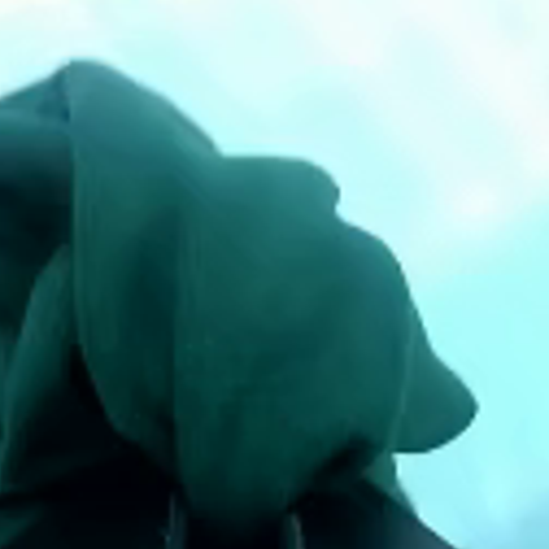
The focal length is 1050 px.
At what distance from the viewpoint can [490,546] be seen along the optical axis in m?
0.57

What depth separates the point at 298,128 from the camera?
0.65 m

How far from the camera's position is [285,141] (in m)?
0.64

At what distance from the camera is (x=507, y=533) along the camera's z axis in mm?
580
